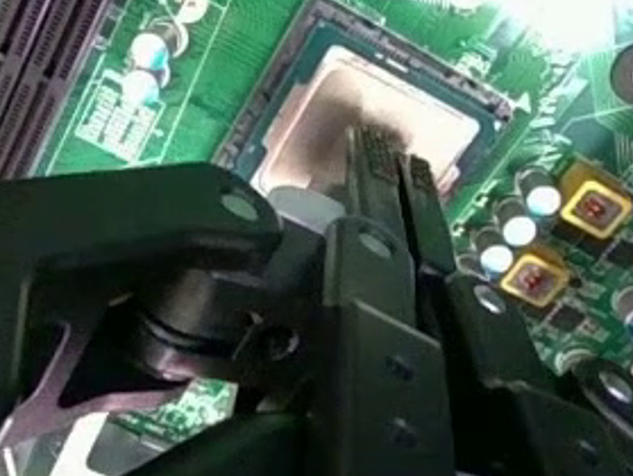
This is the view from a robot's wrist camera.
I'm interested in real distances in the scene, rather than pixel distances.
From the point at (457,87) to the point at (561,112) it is two centimetres.
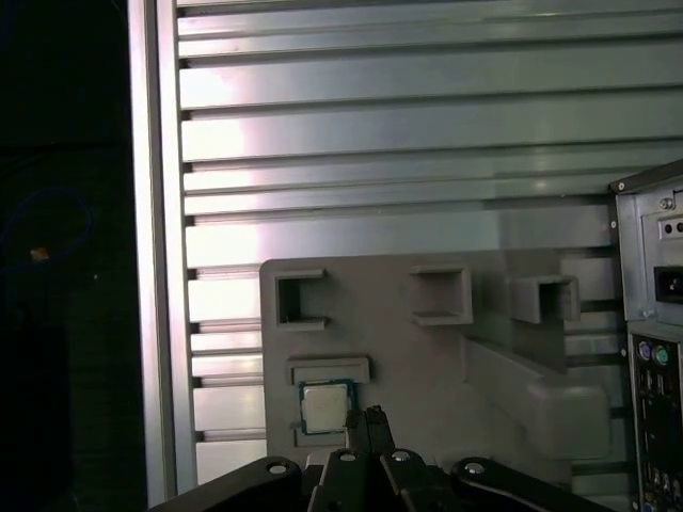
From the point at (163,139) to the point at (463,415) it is thirty centimetres.
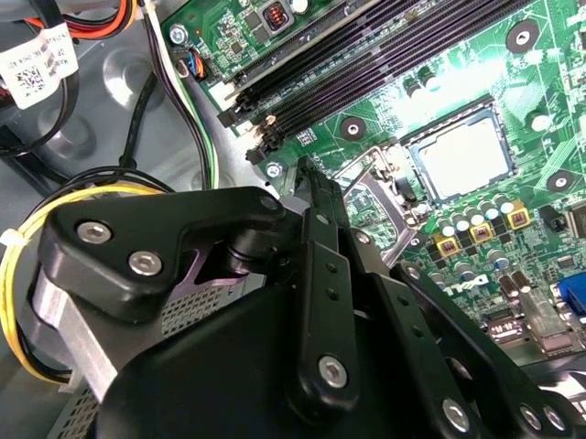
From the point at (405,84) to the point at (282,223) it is nine centimetres.
